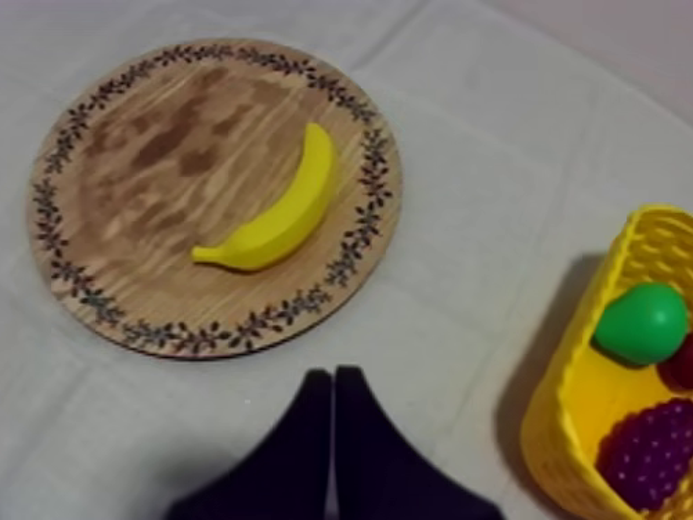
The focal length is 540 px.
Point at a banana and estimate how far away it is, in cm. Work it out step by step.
Pixel: (275, 215)
Opposite edges: (227, 268), (335, 149)
Size in the image = √((335 - 227)² + (268 - 149)²) = 161 px
Physical size ≈ 12.0 cm
Distance from the camera = focal length × physical size / size in the image = 540 × 12.0 / 161 = 40.2 cm
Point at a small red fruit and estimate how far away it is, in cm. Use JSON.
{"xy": [690, 360], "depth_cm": 35.8}
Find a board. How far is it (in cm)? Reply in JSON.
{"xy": [137, 152], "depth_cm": 41.5}
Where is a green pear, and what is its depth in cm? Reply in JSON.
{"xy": [639, 321], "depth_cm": 35.1}
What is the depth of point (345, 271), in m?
0.379
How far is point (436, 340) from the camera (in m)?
0.382
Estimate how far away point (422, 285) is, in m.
0.399
